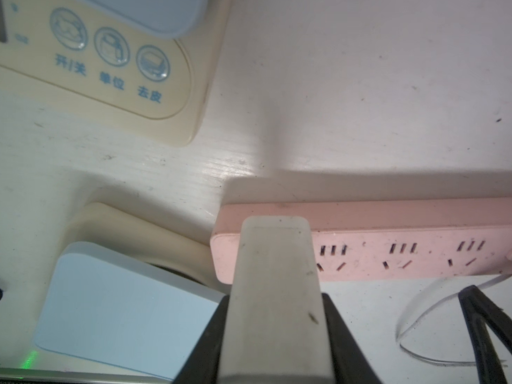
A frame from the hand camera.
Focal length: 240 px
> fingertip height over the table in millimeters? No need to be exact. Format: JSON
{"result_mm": 67}
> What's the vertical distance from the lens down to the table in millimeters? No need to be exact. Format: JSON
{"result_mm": 120}
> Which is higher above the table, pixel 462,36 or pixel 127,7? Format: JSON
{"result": "pixel 127,7"}
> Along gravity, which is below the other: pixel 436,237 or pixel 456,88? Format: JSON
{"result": "pixel 456,88"}
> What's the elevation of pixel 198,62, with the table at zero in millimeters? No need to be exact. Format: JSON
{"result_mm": 19}
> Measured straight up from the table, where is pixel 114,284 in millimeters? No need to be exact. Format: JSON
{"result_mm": 34}
